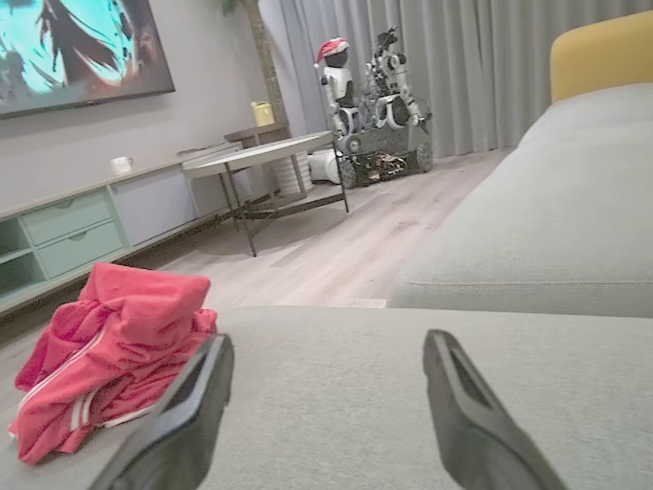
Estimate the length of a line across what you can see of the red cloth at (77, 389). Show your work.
Physical span ≈ 20.6 cm
Opposite edges: (20, 459), (173, 275)
Span in pixels = √((173 - 20)² + (459 - 275)²) = 239 px
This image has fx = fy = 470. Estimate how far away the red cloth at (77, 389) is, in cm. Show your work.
Distance from the camera = focal length · physical span / span in pixels = 470 · 20.6 / 239 = 40.5 cm
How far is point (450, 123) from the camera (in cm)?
357.3
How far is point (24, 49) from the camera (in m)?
2.12
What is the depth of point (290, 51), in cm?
389.7
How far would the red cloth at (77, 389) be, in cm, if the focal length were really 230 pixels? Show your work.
Distance from the camera = focal length · physical span / span in pixels = 230 · 20.6 / 239 = 19.8 cm
